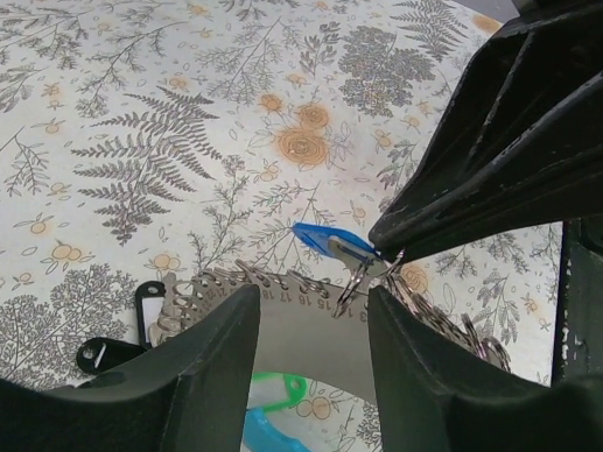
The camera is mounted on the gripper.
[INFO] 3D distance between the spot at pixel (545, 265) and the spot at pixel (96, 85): 0.390 meters
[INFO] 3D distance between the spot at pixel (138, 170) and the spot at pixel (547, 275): 0.323 meters
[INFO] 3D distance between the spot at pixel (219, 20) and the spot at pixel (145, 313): 0.319 meters
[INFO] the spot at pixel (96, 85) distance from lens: 0.372 meters
